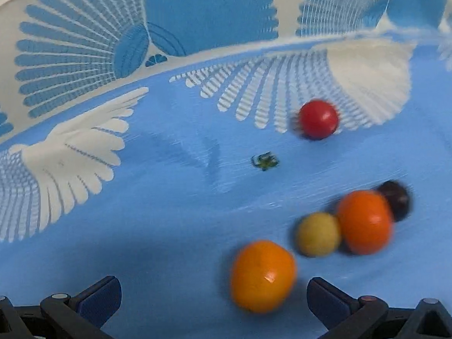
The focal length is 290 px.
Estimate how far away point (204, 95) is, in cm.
23.2
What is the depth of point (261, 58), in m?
0.247
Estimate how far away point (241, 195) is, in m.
0.195
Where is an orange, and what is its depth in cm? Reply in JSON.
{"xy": [262, 278], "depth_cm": 14.4}
